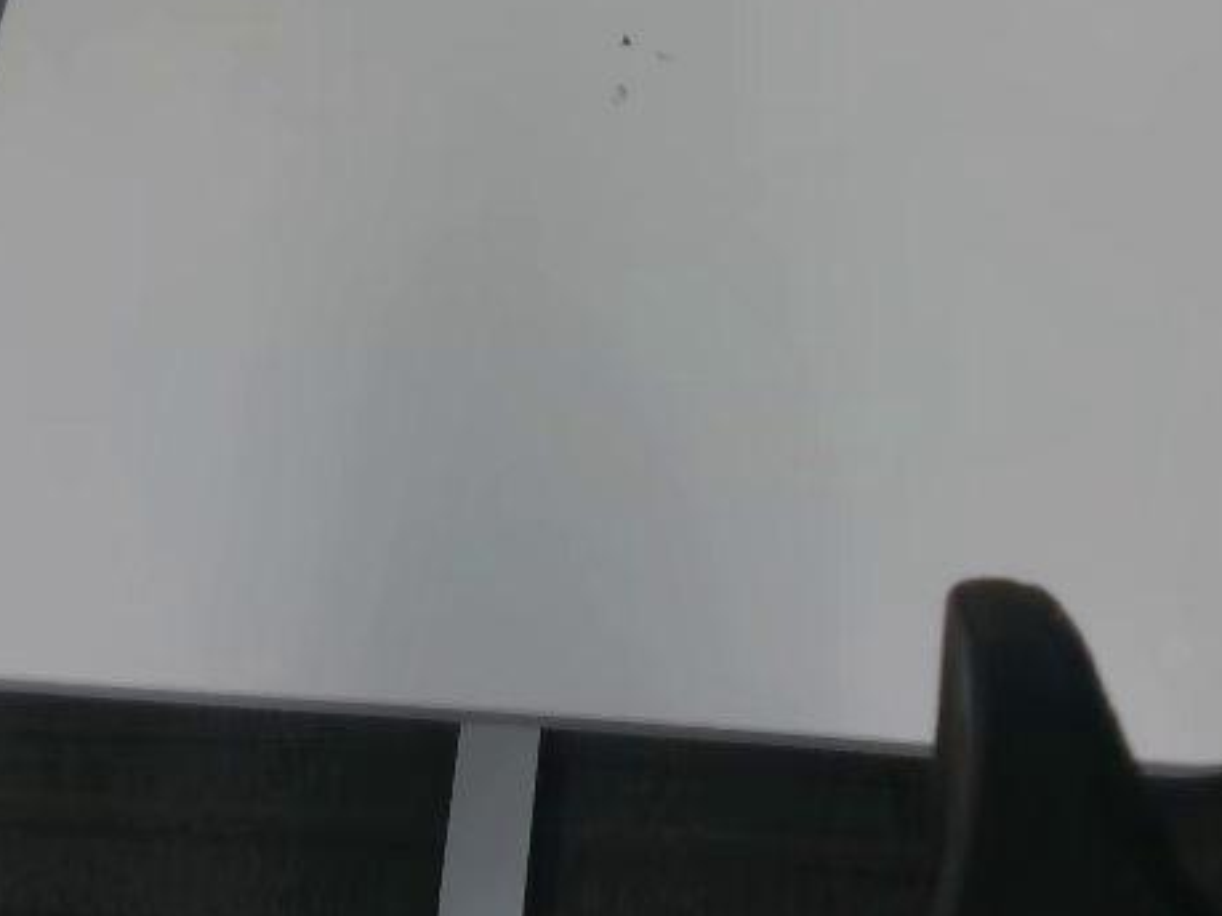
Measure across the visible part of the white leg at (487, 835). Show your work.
Real span ≈ 6.0 cm
Edges: (448, 832), (528, 839)
Apparent span = √((528 - 448)² + (839 - 832)²) = 80 px
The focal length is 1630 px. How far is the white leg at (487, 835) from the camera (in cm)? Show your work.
Depth = focal length · real span / apparent span = 1630 · 6.0 / 80 = 122.2 cm
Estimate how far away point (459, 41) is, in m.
0.574
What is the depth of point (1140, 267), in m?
0.534
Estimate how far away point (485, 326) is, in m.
0.526
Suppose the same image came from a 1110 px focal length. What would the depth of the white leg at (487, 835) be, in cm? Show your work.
Depth = focal length · real span / apparent span = 1110 · 6.0 / 80 = 83.2 cm
